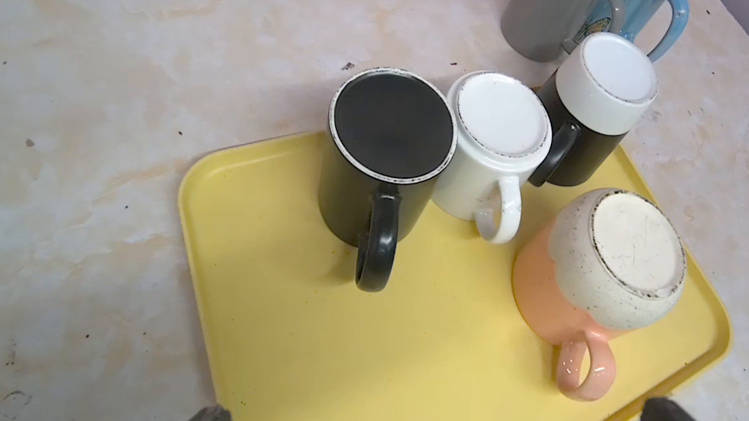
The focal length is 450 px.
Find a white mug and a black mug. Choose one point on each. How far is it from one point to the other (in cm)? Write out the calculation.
White mug: at (501, 119), depth ≈ 31.9 cm
Black mug: at (393, 136), depth ≈ 26.9 cm
Gap in the image plane ≈ 7.3 cm
Depth gap = 31.9 − 26.9 = 5.0 cm
Straight-line distance = √(gap in the image plane² + depth gap²) = √(7.3² + 5.0²) = 8.8 cm
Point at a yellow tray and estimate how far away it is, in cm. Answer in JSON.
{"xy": [402, 411], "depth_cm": 28.8}
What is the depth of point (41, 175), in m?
0.30
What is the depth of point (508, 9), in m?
0.47
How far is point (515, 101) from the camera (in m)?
0.33
